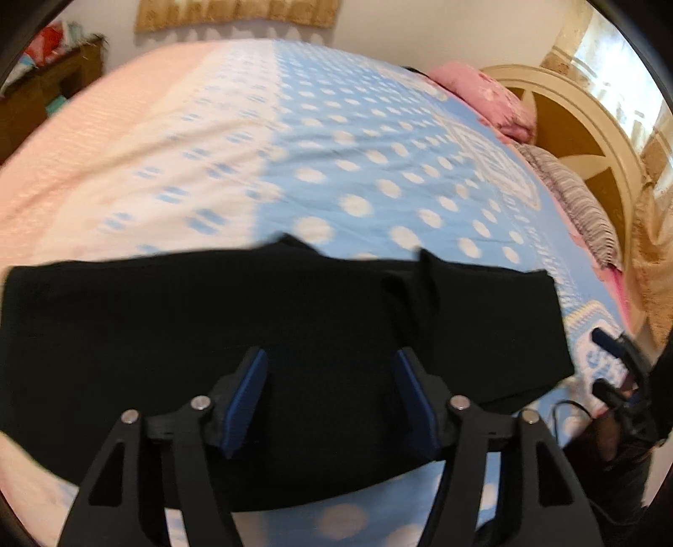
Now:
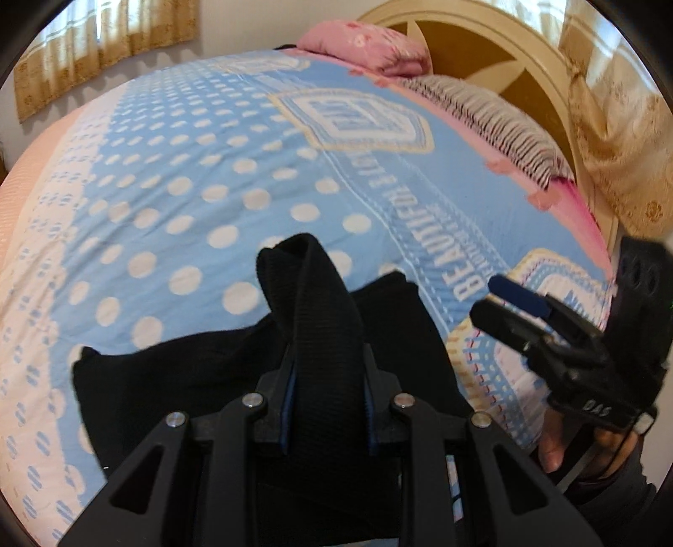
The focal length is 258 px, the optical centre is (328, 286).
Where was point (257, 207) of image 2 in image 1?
[462, 196]
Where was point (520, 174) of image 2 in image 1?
[588, 250]
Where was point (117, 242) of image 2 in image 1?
[352, 159]
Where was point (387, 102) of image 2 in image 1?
[509, 158]
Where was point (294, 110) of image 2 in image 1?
[457, 137]
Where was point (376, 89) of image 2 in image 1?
[500, 144]
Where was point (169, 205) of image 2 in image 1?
[397, 159]
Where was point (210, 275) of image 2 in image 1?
[447, 224]
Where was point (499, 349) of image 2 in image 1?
[577, 345]
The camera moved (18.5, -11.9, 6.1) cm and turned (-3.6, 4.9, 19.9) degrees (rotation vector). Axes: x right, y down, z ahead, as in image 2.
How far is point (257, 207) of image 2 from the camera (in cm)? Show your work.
Match in image 1: (462, 196)
Lens distortion: too large to triangulate
Depth by eye ≈ 26.1 cm
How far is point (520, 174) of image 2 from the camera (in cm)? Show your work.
Match in image 1: (588, 250)
Lens distortion: too large to triangulate
Depth by eye ≈ 43.6 cm
